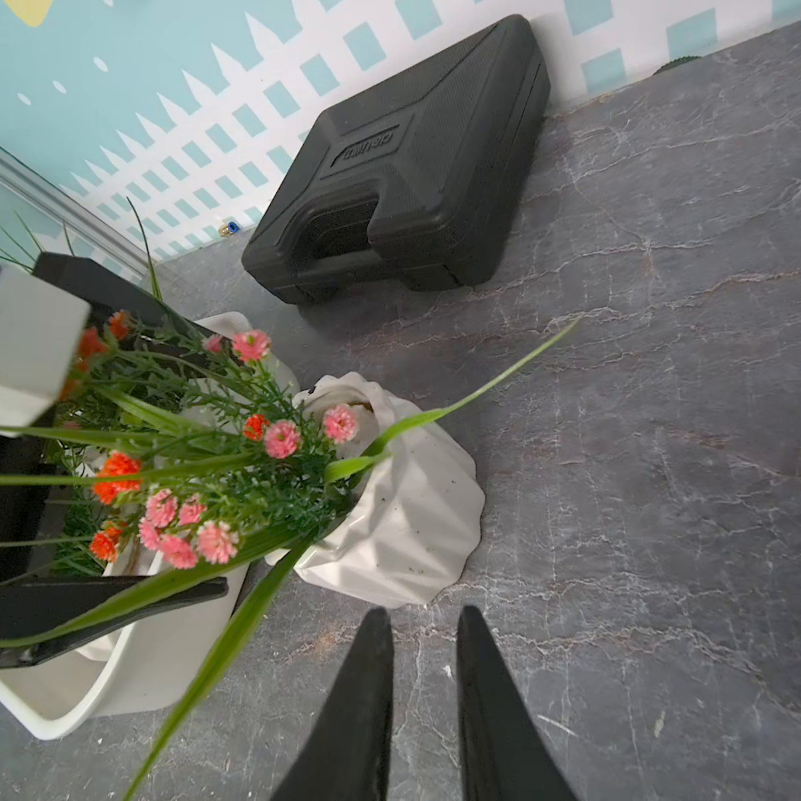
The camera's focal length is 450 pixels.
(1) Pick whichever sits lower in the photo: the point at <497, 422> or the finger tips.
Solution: the finger tips
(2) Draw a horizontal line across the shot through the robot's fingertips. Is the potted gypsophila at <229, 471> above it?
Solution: yes
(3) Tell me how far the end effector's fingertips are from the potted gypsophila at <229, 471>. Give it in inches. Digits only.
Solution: 2.9
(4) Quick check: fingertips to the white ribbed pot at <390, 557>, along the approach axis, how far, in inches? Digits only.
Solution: 2.8
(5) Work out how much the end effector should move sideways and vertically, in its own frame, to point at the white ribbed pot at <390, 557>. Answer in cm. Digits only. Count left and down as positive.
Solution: [1.6, 5.0]
